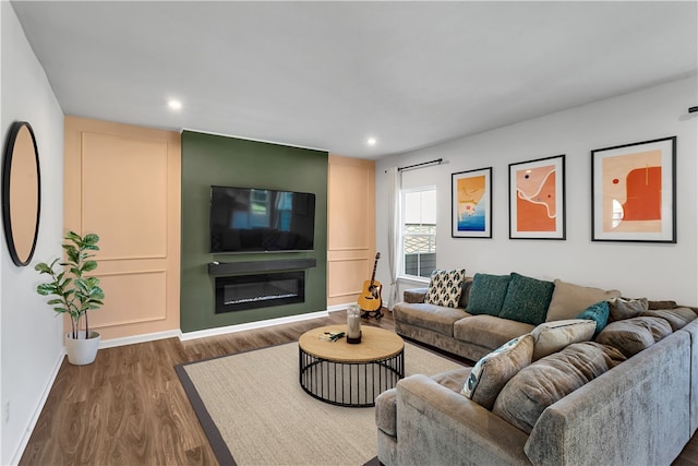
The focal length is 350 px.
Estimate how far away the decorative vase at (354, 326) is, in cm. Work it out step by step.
Edges: (354, 303), (353, 343)
Actual span ≈ 33.4 cm
Span in pixels = √((354 − 353)² + (343 − 303)²) = 40 px
Depth = focal length × actual span / span in pixels = 350 × 33.4 / 40 = 292.2 cm
